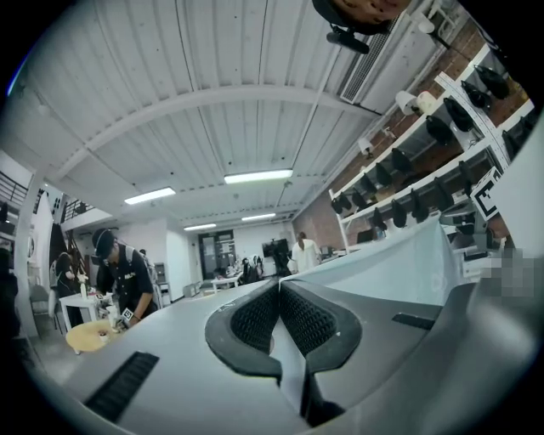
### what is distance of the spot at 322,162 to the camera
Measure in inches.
105.8 in.

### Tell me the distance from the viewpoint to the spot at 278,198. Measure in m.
4.201 m.

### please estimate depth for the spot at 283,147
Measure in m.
2.082 m.

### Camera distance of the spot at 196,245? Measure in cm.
478.8 cm.

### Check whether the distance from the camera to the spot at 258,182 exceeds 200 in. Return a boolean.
False

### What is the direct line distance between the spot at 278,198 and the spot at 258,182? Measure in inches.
53.9 in.

